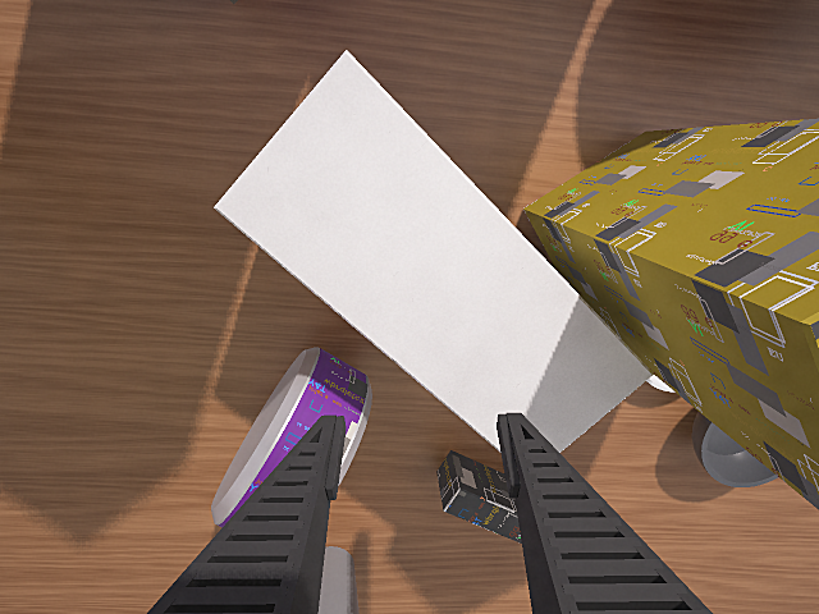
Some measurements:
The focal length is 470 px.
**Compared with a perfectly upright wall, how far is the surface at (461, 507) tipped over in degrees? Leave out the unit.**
90

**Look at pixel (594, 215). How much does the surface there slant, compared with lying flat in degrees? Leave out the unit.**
90

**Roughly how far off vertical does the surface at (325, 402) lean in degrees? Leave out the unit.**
30

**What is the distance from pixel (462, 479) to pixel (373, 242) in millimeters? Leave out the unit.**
159

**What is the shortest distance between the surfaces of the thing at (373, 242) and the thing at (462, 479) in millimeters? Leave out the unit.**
51

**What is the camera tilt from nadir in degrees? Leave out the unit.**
19

